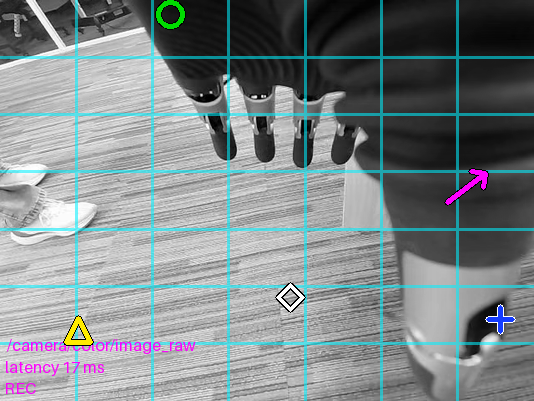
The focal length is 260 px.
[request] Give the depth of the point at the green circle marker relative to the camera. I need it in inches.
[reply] 2.5 inches, roughly.
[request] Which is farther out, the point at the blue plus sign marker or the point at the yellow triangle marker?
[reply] The point at the yellow triangle marker.
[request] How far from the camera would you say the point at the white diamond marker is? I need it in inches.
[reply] 19.2 inches.
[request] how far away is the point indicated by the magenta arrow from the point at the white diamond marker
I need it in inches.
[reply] Around 18.4 inches, point to point.
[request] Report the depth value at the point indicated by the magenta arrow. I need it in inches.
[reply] Looks like 2.0 inches.
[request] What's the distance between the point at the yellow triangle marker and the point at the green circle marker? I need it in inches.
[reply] They're about 25.7 inches apart.
